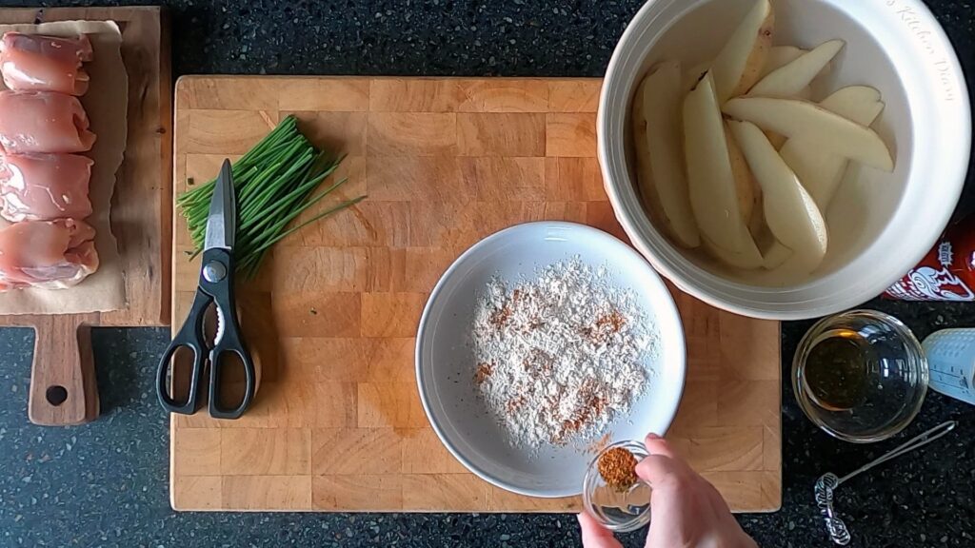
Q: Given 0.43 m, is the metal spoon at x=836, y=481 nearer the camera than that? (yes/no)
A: No.
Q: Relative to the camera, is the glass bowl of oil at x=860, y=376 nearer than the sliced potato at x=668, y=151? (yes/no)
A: No.
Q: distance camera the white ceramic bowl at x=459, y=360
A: 0.916 m.
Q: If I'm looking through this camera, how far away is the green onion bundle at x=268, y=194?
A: 0.901 m.
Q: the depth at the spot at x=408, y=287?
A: 0.919 m.
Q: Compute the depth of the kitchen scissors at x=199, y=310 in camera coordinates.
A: 0.900 m.
